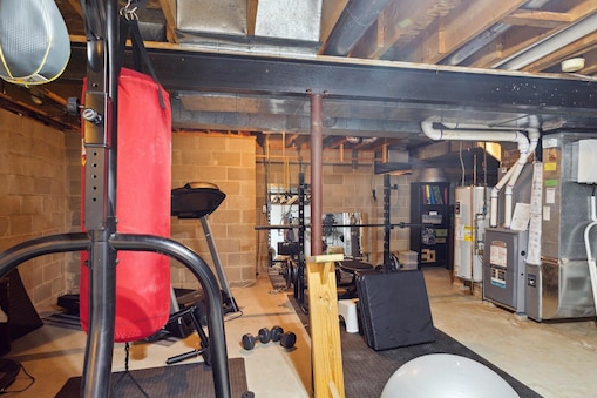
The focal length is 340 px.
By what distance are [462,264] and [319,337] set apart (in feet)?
11.5

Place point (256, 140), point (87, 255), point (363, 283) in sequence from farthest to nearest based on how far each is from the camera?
point (256, 140) → point (363, 283) → point (87, 255)

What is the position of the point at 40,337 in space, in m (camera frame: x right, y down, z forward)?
(-2.46, 1.33, 3.21)

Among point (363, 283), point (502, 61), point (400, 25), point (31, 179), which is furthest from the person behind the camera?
point (31, 179)

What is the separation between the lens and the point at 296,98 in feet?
8.51

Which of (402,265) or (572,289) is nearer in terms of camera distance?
(572,289)

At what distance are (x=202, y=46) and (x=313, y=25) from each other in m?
0.70

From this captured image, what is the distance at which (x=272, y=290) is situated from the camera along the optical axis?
4827mm

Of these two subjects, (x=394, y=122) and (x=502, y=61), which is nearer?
(x=502, y=61)

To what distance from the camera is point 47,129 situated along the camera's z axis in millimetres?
4194

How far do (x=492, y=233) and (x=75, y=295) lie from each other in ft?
17.4

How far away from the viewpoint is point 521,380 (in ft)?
7.68

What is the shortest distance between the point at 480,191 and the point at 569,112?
1.83 metres

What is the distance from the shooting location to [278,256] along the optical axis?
6.05m

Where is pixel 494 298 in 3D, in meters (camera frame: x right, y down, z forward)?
(2.42, 1.23, 4.05)

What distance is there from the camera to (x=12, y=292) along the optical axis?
3.24 m

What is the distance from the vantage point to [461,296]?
455 centimetres

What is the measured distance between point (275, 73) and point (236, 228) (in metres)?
3.18

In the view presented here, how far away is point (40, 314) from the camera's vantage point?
3.87 metres

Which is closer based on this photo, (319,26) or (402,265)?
(319,26)

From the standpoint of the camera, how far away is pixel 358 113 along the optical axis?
334 centimetres

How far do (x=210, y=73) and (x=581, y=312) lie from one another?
167 inches

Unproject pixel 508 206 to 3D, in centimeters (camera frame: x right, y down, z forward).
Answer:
(250, 9, 393)
